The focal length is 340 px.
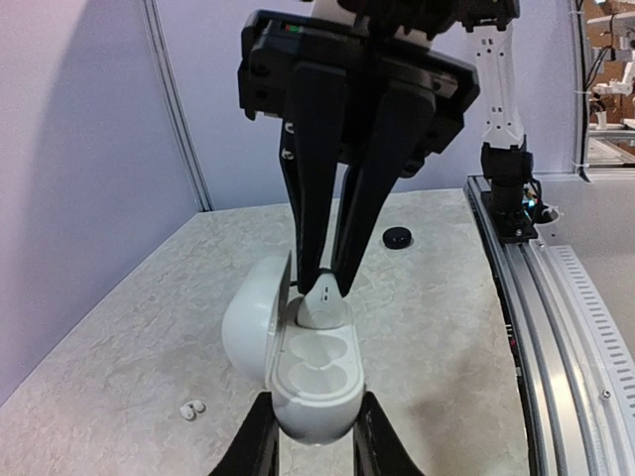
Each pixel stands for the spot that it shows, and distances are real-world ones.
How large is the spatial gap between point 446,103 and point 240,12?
776 millimetres

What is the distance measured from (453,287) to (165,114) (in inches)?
32.45

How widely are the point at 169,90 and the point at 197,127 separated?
138 millimetres

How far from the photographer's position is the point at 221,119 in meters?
0.847

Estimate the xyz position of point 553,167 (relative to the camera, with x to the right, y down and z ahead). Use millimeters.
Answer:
(576, -159, 668)

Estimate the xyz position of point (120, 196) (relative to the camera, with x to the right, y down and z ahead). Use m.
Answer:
(-0.441, -0.081, 0.676)

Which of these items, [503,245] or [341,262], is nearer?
[341,262]

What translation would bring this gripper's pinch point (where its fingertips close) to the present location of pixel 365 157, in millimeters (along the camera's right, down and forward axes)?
(16, -77, 15)

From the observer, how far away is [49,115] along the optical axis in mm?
489

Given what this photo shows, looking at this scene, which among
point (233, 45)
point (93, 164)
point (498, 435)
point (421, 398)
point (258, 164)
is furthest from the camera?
point (258, 164)

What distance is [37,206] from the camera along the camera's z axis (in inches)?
18.67

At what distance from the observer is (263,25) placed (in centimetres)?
11.3

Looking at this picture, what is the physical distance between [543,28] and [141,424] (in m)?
0.992

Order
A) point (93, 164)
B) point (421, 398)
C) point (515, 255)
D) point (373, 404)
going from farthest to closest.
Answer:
point (93, 164)
point (515, 255)
point (421, 398)
point (373, 404)

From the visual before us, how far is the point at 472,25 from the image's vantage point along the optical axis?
36.6cm

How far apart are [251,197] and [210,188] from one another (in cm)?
13.7

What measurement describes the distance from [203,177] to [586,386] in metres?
0.985

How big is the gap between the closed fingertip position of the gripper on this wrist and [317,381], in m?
0.022

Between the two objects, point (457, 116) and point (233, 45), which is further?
point (233, 45)

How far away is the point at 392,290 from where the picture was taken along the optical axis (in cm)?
45.0

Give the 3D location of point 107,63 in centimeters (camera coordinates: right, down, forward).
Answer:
(-48.5, -39.4, 61.9)

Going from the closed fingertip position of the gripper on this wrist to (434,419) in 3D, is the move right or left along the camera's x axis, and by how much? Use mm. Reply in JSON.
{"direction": "right", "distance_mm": 109}

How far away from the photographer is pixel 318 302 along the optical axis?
4.15 inches

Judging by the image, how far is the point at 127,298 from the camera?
22.39 inches

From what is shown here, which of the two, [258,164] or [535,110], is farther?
[258,164]

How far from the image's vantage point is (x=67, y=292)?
0.527 metres

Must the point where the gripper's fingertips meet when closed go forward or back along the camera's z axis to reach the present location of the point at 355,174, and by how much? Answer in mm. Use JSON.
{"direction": "forward", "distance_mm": 20}
